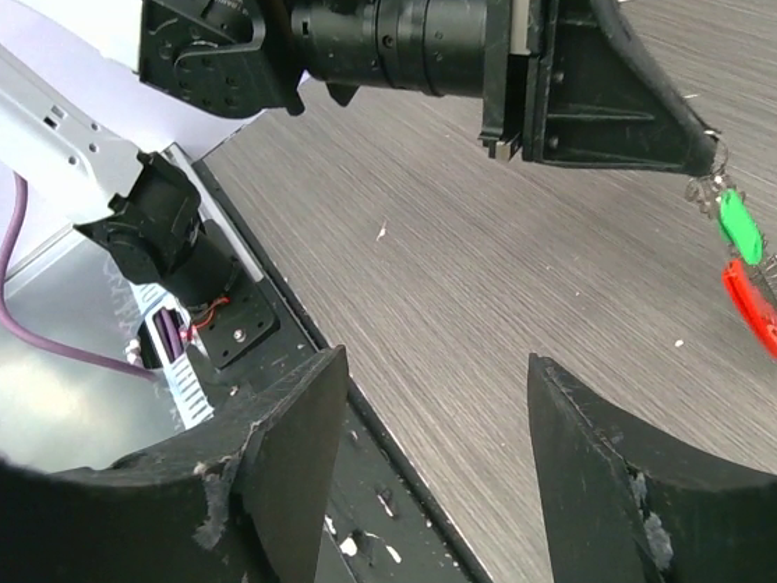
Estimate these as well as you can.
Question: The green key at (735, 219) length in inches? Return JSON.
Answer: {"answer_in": 1.4}

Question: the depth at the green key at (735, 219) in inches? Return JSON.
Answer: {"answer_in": 10.0}

